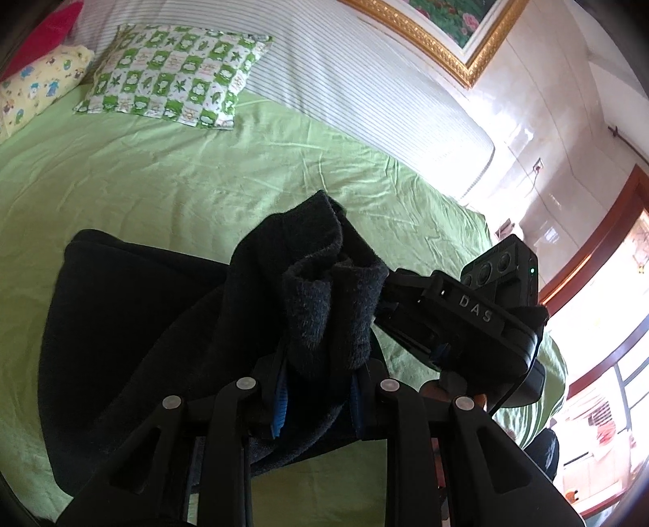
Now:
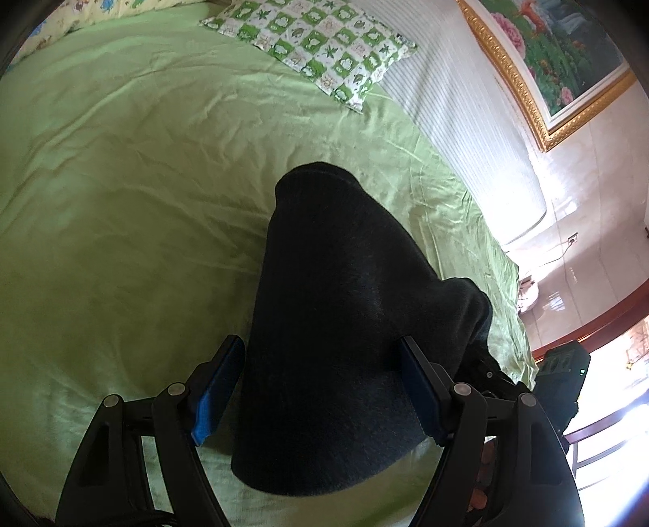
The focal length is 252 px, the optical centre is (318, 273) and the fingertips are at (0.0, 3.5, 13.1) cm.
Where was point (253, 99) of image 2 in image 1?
[104, 172]
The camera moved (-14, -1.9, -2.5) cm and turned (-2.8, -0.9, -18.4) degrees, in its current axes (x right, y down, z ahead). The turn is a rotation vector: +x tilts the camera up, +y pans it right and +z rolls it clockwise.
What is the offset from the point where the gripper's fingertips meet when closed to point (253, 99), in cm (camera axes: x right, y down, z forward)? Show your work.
Match in image 1: (104, 172)
Lens distortion: too large to triangulate
Estimated depth ~ 23.2 cm
Right of the camera ~ -7.5 cm
Down from the camera ~ -20.0 cm
Offset = (right, down, depth) - fingertips = (-7.5, -20.0, 23.2) - (0.0, 3.5, 13.1) = (-7.5, -23.5, 10.1) cm
Between the fingers? no
